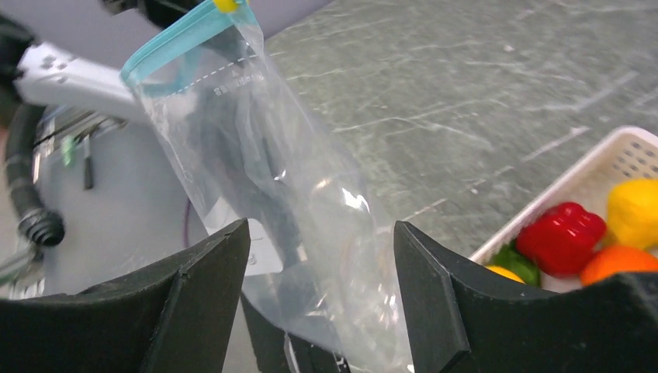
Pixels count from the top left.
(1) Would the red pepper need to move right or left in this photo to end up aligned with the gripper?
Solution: Left
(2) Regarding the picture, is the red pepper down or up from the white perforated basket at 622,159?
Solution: Down
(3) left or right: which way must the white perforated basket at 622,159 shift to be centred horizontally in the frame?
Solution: Left
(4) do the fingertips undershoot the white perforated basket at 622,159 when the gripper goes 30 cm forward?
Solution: No
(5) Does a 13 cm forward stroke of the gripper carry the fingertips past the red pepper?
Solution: Yes
